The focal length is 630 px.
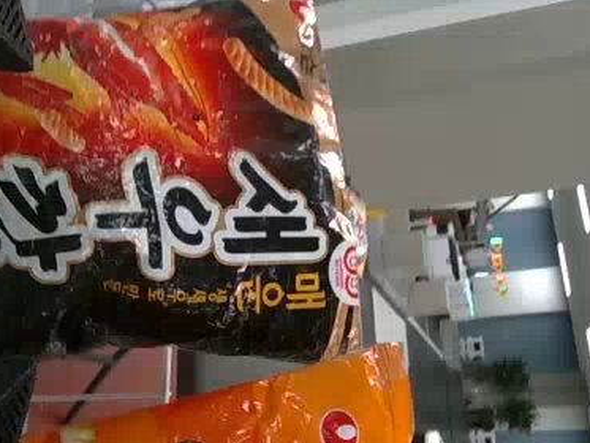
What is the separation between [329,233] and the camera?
0.783 feet

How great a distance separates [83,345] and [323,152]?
117 millimetres

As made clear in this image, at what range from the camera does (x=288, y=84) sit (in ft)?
0.83

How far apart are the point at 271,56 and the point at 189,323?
4.49 inches

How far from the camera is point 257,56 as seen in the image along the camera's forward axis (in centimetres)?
25.3

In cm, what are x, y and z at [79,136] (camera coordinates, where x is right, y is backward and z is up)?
(-7.5, -21.6, 3.0)

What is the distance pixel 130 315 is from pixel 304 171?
0.275 feet

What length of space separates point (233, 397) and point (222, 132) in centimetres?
9.7

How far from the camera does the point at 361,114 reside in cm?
164.4

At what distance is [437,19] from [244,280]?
0.485ft

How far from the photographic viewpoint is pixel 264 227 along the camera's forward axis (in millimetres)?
230

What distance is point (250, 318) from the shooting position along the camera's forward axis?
0.23 m

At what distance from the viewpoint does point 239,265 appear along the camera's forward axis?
224mm

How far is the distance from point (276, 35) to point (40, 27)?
0.10 m

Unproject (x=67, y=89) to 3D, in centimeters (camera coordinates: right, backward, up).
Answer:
(-8.1, -21.8, 4.7)

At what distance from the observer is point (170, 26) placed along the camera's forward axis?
242 millimetres

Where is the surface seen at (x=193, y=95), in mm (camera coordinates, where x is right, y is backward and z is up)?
(-39, -235, 48)

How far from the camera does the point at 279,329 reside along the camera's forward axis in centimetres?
23.0
